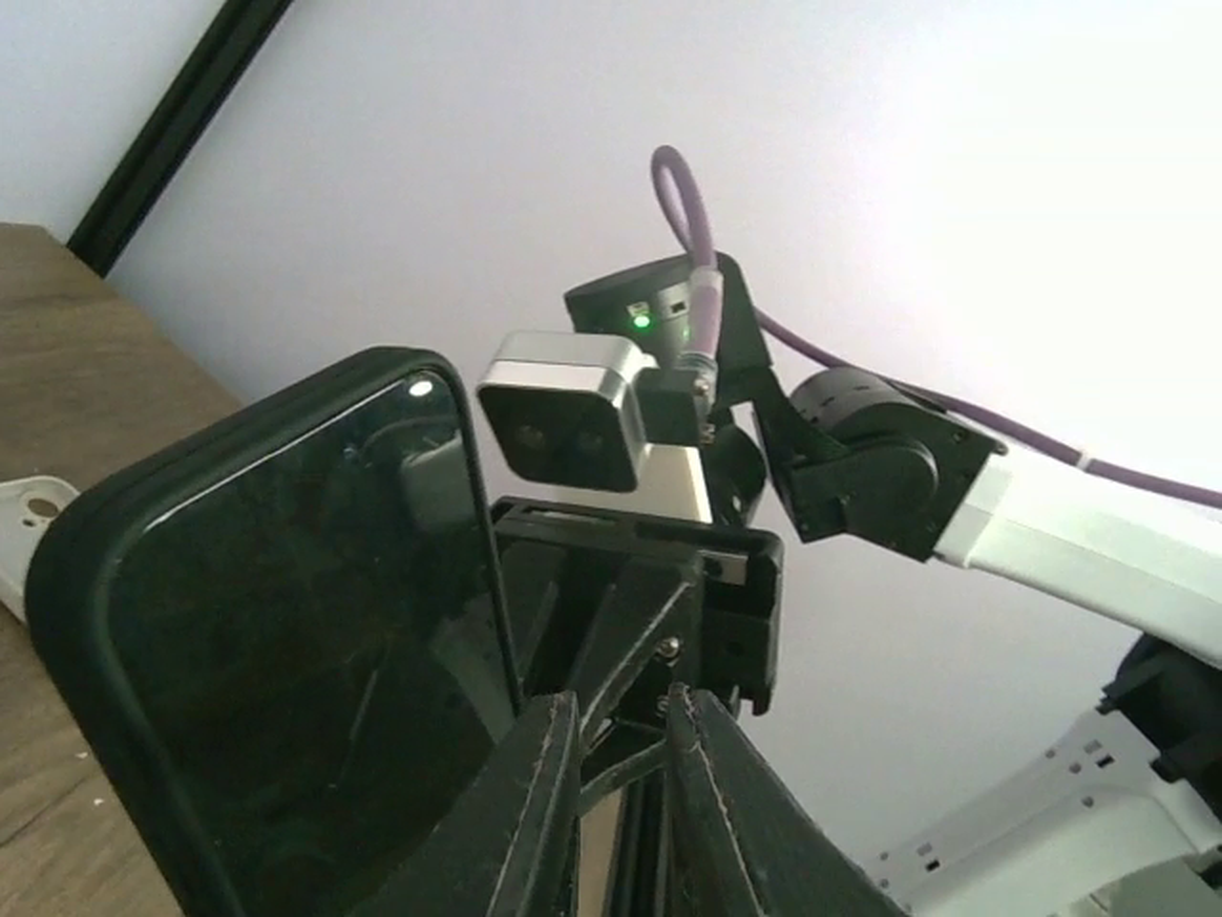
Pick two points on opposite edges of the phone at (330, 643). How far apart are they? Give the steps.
Physical size ≈ 7.4 cm
Edge pixels: (100, 761), (494, 560)
Size in pixels = sqrt((494 - 100)^2 + (761 - 560)^2) = 442 px
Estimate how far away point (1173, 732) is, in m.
0.364
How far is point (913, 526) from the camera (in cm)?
29.8
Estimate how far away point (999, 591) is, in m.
0.687
